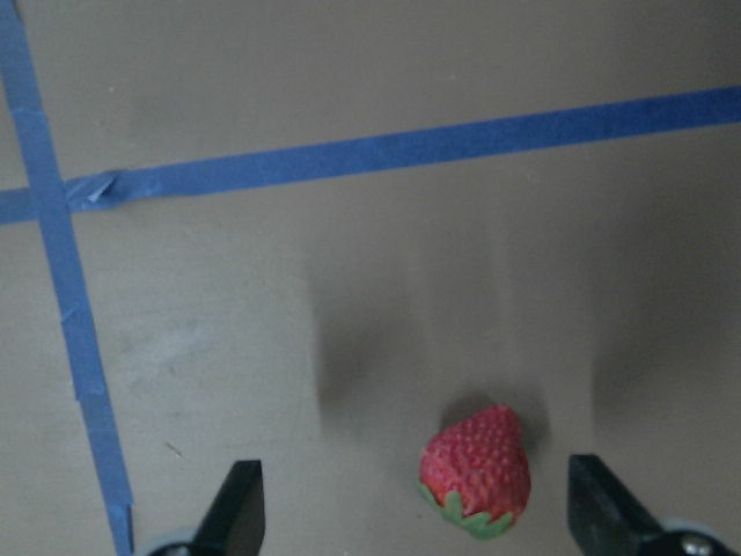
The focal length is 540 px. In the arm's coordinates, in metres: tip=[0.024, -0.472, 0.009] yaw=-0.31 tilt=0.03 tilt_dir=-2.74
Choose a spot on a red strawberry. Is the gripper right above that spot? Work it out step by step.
Red strawberry: pixel (475, 474)
Where the gripper would land: (412, 473)
Gap right in the image ≈ 0.016 m
Gap up in the image ≈ 0.004 m
Image right, in the arm's axes = (cos(yaw), sin(yaw)) = (cos(-0.31), sin(-0.31)) = (0.952, -0.305)
Image up, in the arm's axes = (-sin(yaw), cos(yaw)) = (0.305, 0.952)
Move = gap right × image right + gap up × image up = 0.016 × (0.952, -0.305) + 0.004 × (0.305, 0.952) = (0.016, -0.001) m
Goal = tip + move = (0.024, -0.472) + (0.016, -0.001) = (0.040, -0.473) m
Length of the move = √(0.016² + (-0.001)²) = 0.016 m
Lined up (within 0.02 m)? 0.016 < 0.02, so yes
